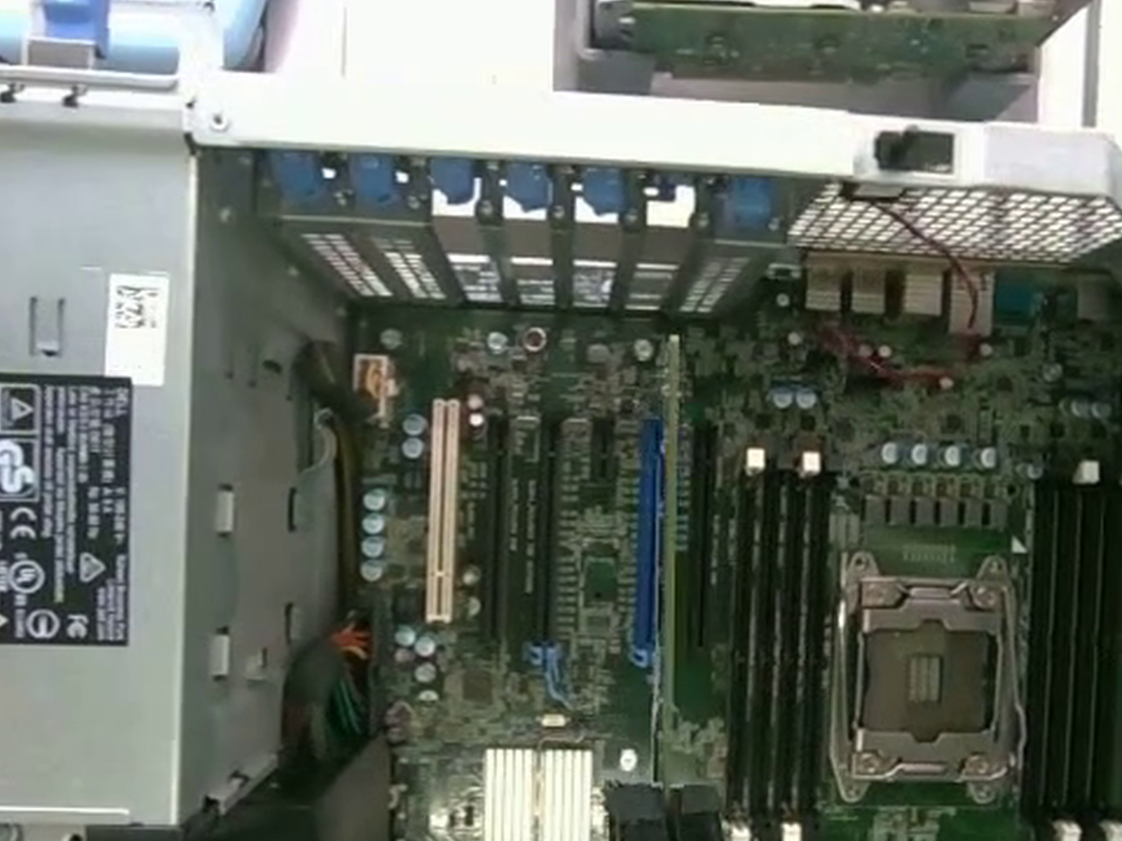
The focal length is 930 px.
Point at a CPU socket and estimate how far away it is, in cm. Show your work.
Location: (926, 685)
Opposite edges: (925, 579), (925, 778)
Size in the image = 778 − 579 = 199 px
True size ≈ 8.2 cm
Distance = focal length × true size ÷ size in the image = 930 × 8.2 ÷ 199 = 38.3 cm
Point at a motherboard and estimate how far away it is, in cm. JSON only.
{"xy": [792, 551], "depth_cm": 37.4}
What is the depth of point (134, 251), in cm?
21.7
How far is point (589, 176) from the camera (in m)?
0.246
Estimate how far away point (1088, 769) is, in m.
0.383
